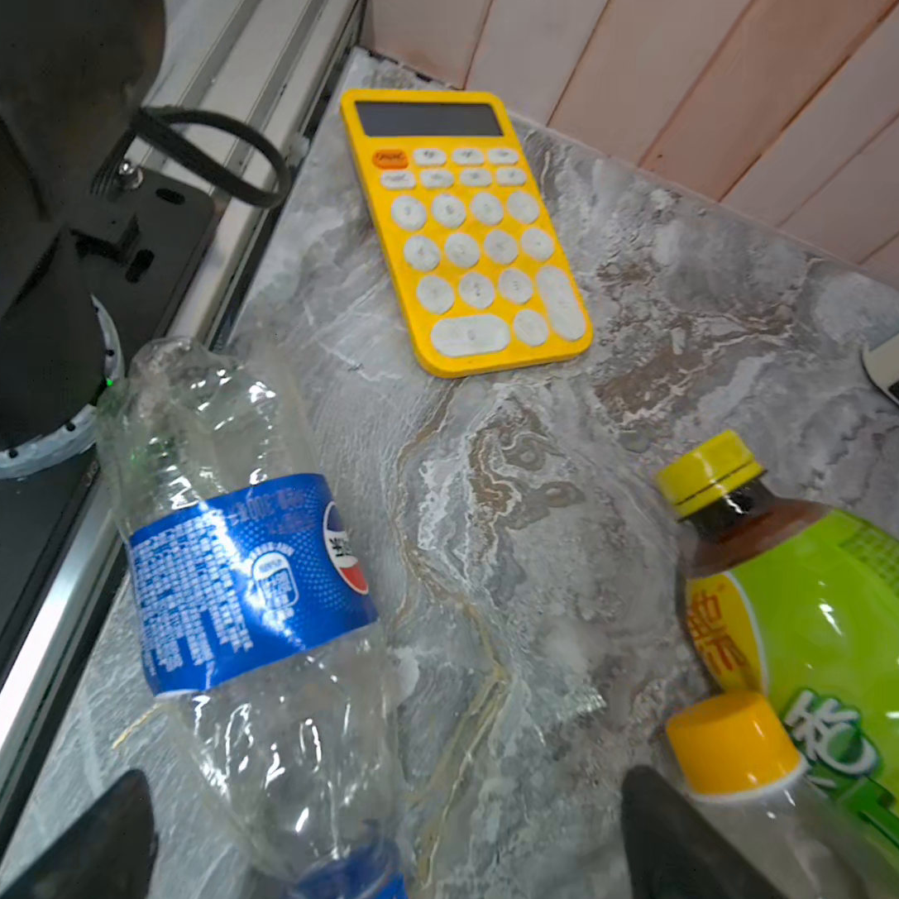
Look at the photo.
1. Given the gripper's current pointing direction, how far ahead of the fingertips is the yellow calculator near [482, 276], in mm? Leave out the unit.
189
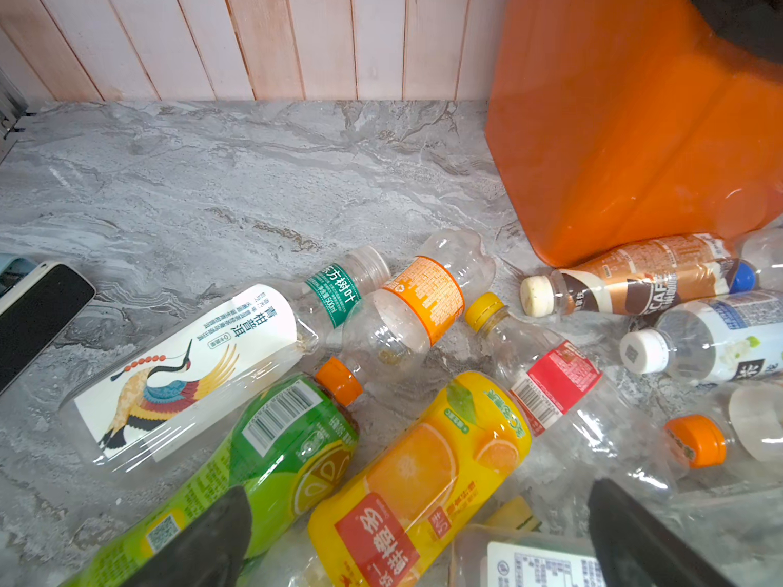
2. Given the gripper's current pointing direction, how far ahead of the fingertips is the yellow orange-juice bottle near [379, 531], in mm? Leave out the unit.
42
